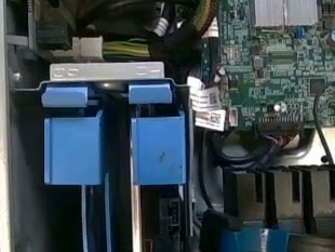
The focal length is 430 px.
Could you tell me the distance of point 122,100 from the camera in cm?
18.4

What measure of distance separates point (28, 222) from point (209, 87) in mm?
127

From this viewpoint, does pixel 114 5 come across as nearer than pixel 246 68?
Yes

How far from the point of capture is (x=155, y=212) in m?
0.176

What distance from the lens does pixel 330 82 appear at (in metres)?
0.305

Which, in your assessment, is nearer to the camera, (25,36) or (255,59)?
(25,36)

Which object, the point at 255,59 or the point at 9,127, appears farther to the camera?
the point at 255,59

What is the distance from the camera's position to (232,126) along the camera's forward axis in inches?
12.07

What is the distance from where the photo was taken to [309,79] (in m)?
0.310

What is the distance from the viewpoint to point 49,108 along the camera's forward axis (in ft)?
0.544

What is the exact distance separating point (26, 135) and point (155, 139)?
0.172 feet

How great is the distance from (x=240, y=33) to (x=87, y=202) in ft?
0.581

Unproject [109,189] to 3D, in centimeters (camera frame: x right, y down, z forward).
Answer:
(-2.7, 3.0, 20.0)

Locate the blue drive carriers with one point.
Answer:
(157, 150)

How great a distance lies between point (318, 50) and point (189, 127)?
0.183m

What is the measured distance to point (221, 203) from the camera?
308mm

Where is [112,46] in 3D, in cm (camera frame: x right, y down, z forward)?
(-2.9, -4.3, 22.6)

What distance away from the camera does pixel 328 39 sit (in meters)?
0.308
